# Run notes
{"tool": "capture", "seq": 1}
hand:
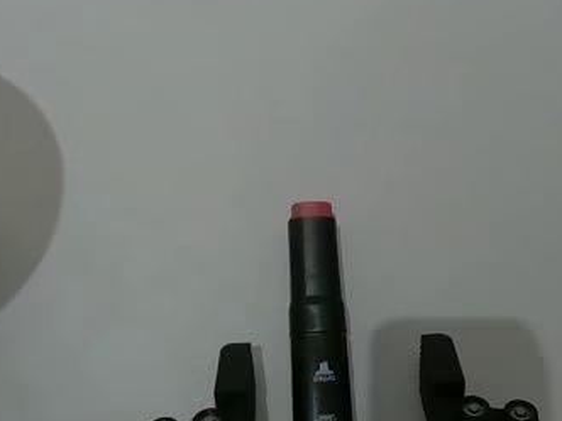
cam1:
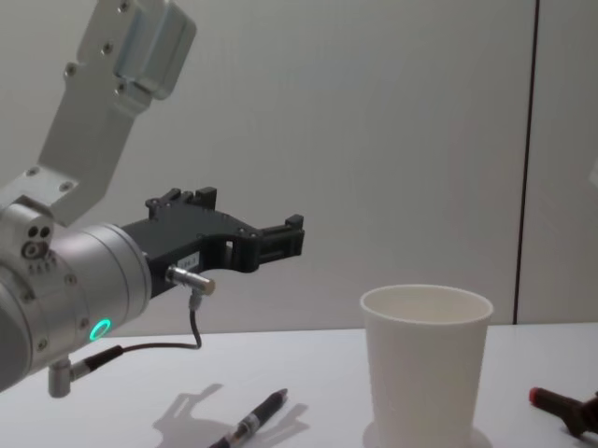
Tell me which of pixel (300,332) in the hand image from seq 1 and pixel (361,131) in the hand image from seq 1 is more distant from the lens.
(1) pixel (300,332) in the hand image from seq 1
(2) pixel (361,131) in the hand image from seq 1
2
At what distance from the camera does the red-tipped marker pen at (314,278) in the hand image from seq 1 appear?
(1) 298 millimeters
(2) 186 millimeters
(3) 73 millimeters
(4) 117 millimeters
2
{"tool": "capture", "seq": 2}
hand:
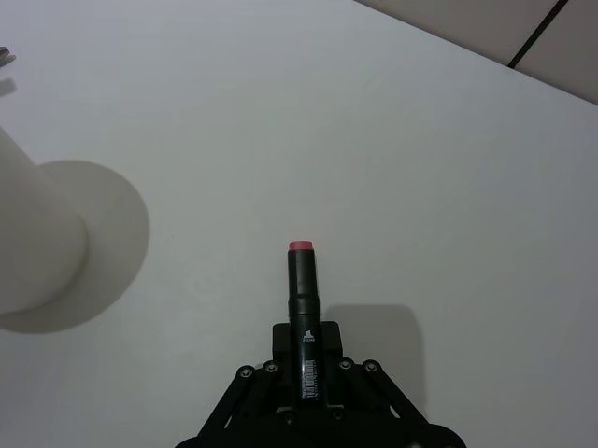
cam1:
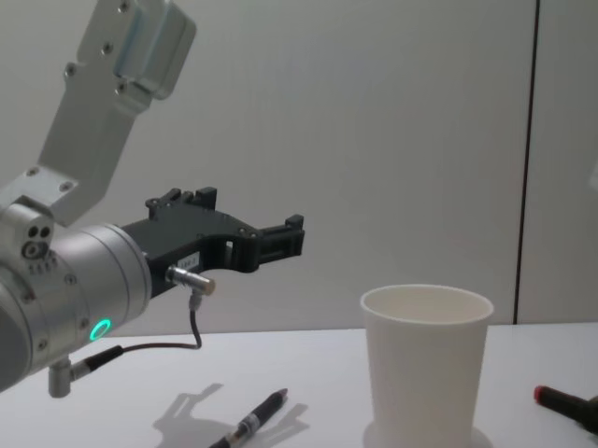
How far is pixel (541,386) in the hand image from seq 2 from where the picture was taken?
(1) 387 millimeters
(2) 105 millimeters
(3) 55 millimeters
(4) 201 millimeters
4
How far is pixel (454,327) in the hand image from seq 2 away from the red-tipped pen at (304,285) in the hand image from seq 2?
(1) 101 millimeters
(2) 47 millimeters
1
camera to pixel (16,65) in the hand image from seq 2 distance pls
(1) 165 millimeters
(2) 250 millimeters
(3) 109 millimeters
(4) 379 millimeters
2
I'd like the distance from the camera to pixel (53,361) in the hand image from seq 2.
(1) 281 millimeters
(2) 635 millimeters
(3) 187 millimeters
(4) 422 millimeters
3
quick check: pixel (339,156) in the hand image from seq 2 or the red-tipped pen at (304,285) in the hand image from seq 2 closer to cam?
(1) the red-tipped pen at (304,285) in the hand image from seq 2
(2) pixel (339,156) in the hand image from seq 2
1
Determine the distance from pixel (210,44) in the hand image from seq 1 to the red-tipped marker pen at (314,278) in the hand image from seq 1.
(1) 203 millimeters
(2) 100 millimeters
2
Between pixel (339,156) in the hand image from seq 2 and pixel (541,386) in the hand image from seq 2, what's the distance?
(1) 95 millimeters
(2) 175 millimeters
2
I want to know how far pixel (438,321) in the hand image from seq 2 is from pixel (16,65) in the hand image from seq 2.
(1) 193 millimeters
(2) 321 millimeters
2
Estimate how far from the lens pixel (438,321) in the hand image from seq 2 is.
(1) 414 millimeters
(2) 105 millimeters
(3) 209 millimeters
3
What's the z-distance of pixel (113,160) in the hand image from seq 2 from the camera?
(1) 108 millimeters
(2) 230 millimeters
2
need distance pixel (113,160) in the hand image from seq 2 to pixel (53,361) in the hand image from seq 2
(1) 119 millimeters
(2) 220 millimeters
1
